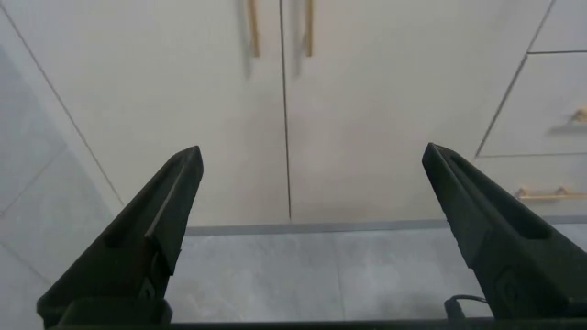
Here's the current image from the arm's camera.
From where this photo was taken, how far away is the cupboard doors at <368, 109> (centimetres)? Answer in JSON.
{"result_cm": 56.0}
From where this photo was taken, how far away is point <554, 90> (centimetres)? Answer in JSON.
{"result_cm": 53.7}
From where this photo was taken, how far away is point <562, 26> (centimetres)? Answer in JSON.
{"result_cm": 46.4}
